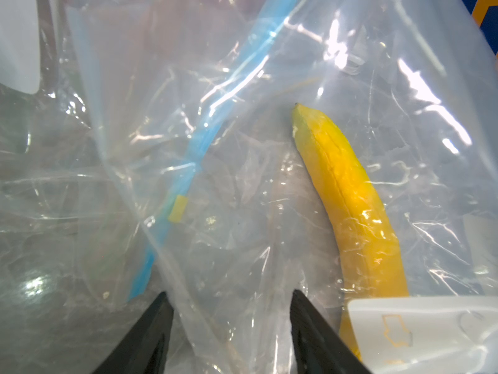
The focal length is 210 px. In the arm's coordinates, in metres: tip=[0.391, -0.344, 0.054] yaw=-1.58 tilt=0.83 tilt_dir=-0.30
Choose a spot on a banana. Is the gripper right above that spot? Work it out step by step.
Banana: at (364, 232)
Going straight down, the gripper lands at: (215, 290)
Gap right in the picture ≈ 0.088 m
Gap up in the picture ≈ 0.032 m
Picture right, in the arm's axes = (cos(yaw), sin(yaw)) = (cos(-1.58), sin(-1.58)) = (-0.009, -1.000)
Picture up, in the arm's axes = (-sin(yaw), cos(yaw)) = (1.000, -0.009)
Move = gap right · picture right + gap up · picture up = 0.088 · (-0.009, -1.000) + 0.032 · (1.000, -0.009) = (0.031, -0.088) m
Goal = tip + move = (0.391, -0.344) + (0.031, -0.088) = (0.422, -0.432) m
Distance to move = √(0.031² + (-0.088)²) = 0.093 m
Lined up (within 0.02 m)? 0.093 ≥ 0.02, so no
